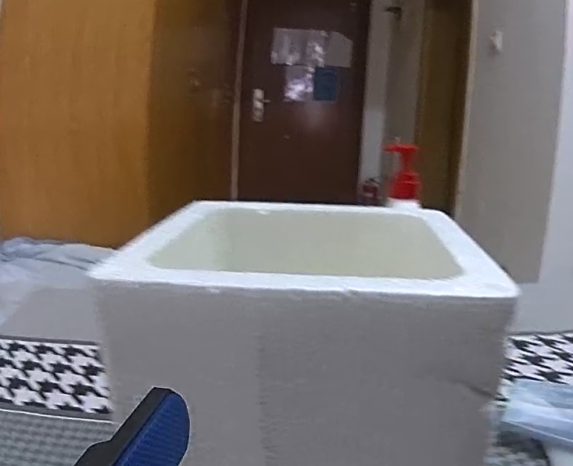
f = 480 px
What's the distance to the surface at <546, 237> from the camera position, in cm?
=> About 138.9 cm.
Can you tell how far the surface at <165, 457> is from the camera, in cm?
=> About 10.1 cm.
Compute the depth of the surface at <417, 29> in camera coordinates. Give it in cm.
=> About 291.7 cm.
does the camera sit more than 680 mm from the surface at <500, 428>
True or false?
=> False.
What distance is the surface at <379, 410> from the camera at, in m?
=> About 0.187 m.
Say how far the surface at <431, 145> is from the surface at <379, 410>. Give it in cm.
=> About 281.9 cm.
